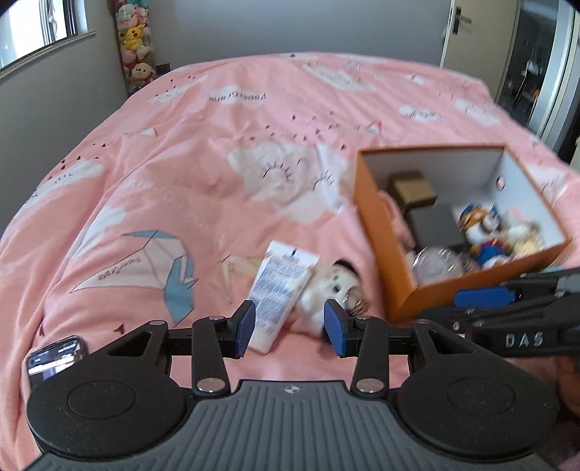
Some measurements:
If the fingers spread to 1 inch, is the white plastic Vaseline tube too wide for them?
yes
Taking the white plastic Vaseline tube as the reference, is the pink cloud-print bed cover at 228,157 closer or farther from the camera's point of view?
farther
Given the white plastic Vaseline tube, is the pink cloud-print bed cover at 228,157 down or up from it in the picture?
up
